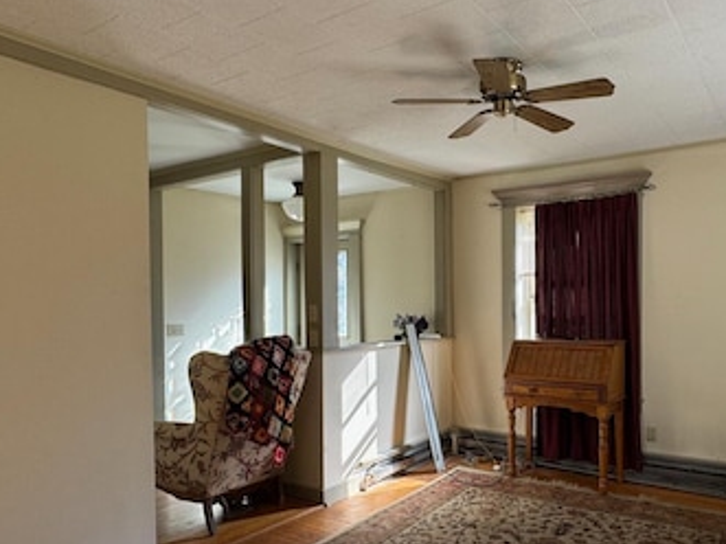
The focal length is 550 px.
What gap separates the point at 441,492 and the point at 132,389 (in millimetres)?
2145

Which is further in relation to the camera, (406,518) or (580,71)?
(406,518)

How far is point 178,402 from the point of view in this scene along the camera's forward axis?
580 cm

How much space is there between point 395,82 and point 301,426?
91.4 inches

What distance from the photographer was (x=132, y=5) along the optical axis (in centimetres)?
235

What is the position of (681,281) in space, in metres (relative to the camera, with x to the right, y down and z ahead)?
(2.33, 0.07, 3.70)

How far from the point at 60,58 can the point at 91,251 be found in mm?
838

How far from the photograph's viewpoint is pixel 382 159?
436 centimetres

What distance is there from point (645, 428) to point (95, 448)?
139 inches

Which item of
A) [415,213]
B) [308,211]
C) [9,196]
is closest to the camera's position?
[9,196]

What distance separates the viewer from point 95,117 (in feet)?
9.36

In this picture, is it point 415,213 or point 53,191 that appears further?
point 415,213

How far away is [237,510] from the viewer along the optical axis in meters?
3.77

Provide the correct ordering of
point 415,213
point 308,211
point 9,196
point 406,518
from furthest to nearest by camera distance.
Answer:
1. point 415,213
2. point 308,211
3. point 406,518
4. point 9,196

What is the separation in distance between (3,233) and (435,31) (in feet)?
6.36

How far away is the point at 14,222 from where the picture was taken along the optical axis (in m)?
2.57

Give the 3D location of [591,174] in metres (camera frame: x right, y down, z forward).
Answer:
(1.81, -0.76, 4.16)

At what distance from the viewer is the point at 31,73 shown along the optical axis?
268 centimetres

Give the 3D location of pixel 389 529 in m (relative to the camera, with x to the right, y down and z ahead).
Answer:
(0.18, 1.53, 3.18)

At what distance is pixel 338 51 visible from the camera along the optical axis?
8.57 feet

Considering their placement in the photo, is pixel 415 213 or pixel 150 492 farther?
pixel 415 213

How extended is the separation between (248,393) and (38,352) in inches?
43.4

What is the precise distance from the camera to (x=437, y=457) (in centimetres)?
436
